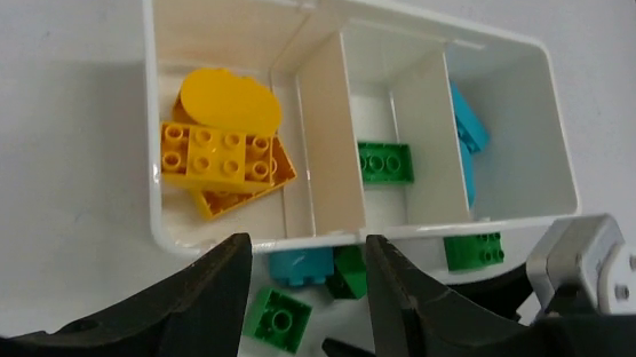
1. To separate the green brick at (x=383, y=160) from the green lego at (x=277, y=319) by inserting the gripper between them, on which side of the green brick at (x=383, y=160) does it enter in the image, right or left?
left
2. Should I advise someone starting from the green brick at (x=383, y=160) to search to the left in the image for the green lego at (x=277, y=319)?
yes
